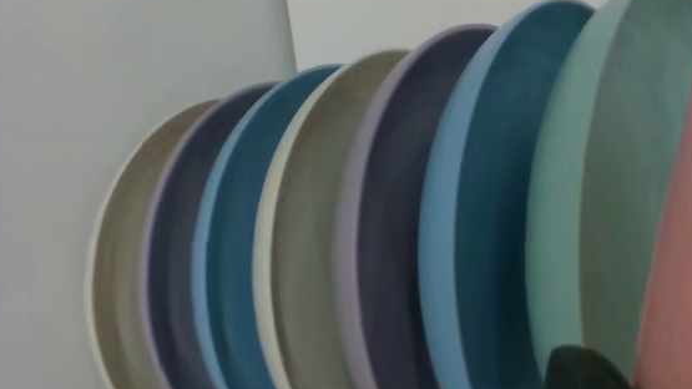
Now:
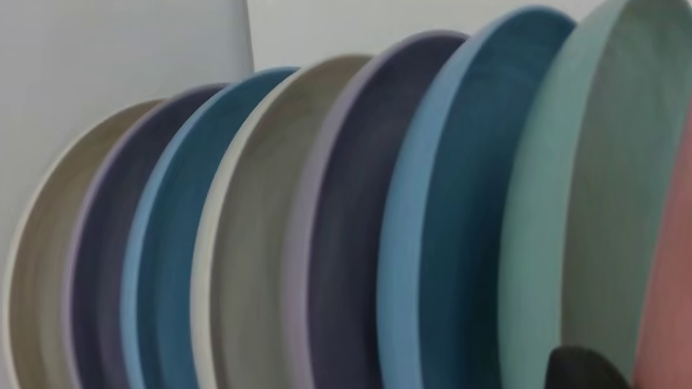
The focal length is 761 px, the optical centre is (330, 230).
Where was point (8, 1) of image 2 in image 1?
[75, 16]
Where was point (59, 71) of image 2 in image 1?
[122, 77]
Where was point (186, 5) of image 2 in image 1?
[232, 9]
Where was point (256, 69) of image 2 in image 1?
[299, 67]
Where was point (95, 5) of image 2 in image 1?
[151, 14]
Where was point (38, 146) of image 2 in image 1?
[107, 146]
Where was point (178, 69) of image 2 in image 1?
[228, 69]
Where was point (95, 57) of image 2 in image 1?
[153, 63]
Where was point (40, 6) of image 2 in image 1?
[103, 19]
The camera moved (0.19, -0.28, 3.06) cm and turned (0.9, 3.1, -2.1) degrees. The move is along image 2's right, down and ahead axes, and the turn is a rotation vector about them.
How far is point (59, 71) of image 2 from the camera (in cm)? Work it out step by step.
Match in image 1: (122, 77)
Lens distortion: small
Corrected for the turn = (122, 77) rotated by (-0.9, -3.1, 2.1) degrees = (83, 79)
Shift in x = 83 - 59 = 24 px
Pixels from centre = 83 - 330 = -247 px
Depth = (focal length · move right - pixels from centre · move ahead) / shift = (761 · 0.19 - (-247) · 3.06) / 24 = (144.59 - (-755.82)) / 24 = 900.41 / 24 = 37.5 cm
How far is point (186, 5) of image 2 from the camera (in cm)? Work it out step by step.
Match in image 1: (232, 9)
Lens distortion: small
Corrected for the turn = (232, 9) rotated by (-0.9, -3.1, 2.1) degrees = (198, 16)
Shift in x = 198 - 186 = 12 px
Pixels from centre = 198 - 330 = -132 px
Depth = (focal length · move right - pixels from centre · move ahead) / shift = (761 · 0.19 - (-132) · 3.06) / 12 = (144.59 - (-403.92)) / 12 = 548.51 / 12 = 45.7 cm
